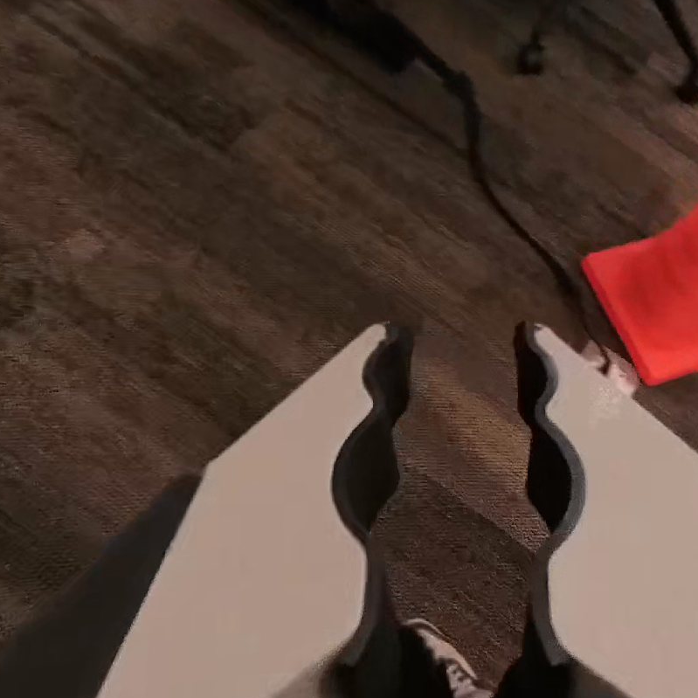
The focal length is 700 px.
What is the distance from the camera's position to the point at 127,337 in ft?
4.10

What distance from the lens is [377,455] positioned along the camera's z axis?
0.336 feet

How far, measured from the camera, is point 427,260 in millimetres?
1371

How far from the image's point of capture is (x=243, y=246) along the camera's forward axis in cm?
134.9

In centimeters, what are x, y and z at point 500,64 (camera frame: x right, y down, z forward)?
(36.0, -63.7, 163.2)

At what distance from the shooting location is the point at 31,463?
1.14 m

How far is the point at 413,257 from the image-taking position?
53.97 inches

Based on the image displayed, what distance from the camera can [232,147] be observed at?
1450 millimetres

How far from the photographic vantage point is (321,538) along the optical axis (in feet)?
0.28

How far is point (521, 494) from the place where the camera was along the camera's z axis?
1168 millimetres
